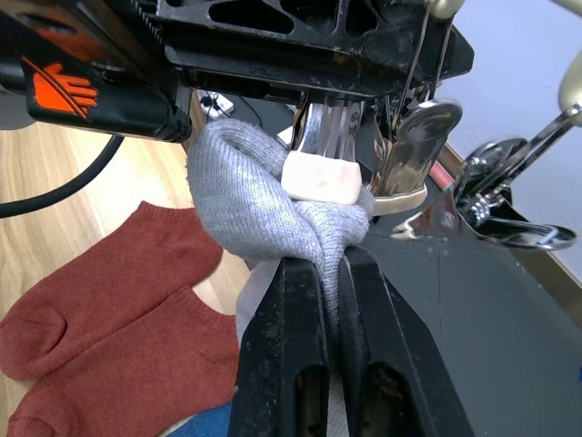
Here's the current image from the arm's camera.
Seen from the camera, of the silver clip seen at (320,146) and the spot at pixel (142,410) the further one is the spot at pixel (142,410).
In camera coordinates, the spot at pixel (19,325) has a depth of 28.1 cm.
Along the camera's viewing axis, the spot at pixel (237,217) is 8.7 cm out.
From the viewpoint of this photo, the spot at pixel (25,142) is 39.9 cm away.
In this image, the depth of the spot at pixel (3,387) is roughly 27.1 cm.
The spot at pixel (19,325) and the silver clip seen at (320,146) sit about 31.3 cm from each other.
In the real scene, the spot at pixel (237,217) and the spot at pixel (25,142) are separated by 43.4 cm, point to point.
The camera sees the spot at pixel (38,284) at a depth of 30.1 cm.
